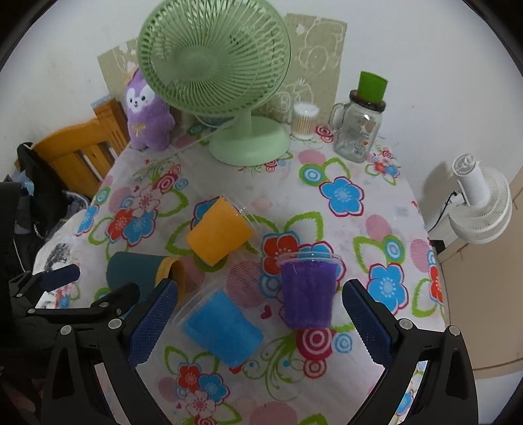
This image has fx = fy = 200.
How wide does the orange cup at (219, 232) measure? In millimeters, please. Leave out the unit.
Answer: 73
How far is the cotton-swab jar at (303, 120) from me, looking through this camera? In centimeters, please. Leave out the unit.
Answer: 37.9
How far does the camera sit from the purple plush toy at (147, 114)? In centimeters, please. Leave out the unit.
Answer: 34.7
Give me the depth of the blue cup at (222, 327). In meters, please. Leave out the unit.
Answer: 0.174
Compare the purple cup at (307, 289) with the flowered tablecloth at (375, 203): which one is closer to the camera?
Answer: purple cup
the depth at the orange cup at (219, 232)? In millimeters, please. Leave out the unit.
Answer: 236
